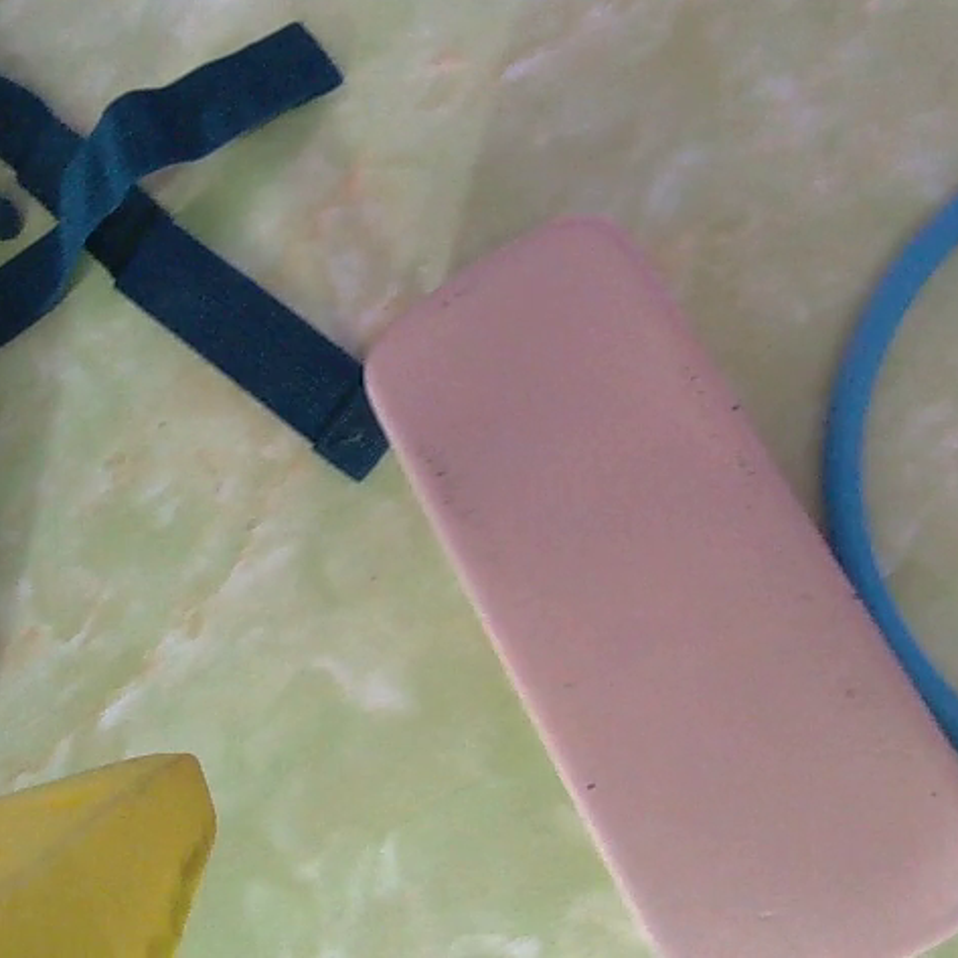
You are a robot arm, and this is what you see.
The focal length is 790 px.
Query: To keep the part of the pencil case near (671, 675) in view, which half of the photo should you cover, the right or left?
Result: left
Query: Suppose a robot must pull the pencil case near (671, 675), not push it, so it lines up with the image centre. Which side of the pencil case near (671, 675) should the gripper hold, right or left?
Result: left
